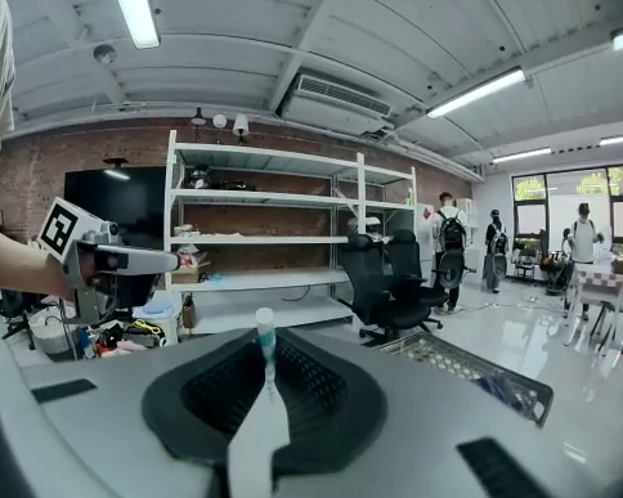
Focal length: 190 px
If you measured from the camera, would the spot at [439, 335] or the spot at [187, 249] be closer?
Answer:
the spot at [187, 249]
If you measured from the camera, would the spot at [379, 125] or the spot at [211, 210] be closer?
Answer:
the spot at [211, 210]
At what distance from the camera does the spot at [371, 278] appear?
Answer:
1.94 metres
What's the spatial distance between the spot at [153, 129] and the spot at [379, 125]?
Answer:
3.00 metres
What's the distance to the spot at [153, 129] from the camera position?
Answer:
1.64 metres
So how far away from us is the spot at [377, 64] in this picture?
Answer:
1.61 metres
